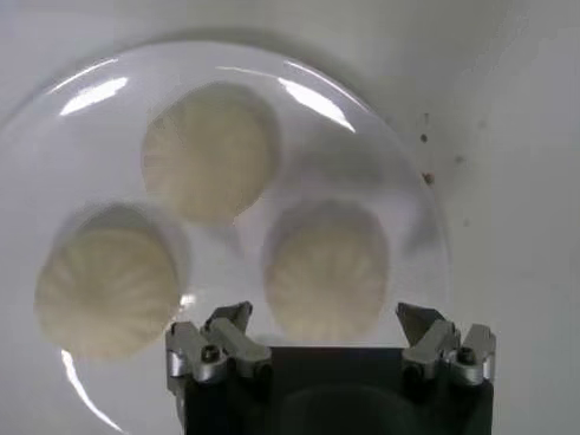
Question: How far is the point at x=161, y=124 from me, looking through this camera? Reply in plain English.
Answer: Approximately 9.6 inches.

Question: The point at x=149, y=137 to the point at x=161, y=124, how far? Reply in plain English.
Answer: I get 0.4 inches.

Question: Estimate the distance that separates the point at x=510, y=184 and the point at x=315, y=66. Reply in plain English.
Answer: They're about 6.4 inches apart.

